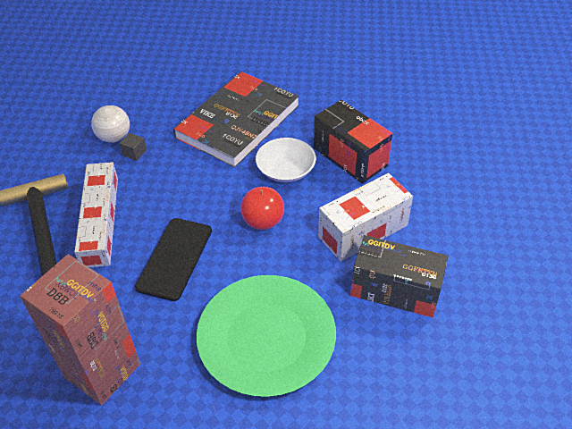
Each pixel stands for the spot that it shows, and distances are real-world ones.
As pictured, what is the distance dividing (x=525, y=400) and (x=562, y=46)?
83.6 centimetres

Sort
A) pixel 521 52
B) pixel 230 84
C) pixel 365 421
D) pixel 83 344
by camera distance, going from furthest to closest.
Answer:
pixel 521 52 > pixel 230 84 > pixel 365 421 > pixel 83 344

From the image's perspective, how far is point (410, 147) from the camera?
3.954 feet

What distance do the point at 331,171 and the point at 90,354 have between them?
1.760ft

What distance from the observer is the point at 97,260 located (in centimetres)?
102.5

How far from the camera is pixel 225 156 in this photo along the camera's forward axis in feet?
3.86

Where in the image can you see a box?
[364,215]

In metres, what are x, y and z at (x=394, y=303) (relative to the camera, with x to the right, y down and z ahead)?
(0.158, 0.129, 0.971)

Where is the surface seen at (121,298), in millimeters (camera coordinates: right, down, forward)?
(-244, 126, 996)

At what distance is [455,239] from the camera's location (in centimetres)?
106.3

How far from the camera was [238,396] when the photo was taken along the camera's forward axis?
89.1 cm

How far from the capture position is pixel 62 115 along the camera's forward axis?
50.21 inches

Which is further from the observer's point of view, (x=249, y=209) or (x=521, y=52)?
(x=521, y=52)

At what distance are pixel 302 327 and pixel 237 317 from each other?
0.314 ft

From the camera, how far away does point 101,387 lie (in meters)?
0.86

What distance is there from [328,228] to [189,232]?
0.23m

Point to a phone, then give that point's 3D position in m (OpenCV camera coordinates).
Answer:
(173, 259), at (-0.173, 0.070, 1.033)

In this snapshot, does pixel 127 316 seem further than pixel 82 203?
No

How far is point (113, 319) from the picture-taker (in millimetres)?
818
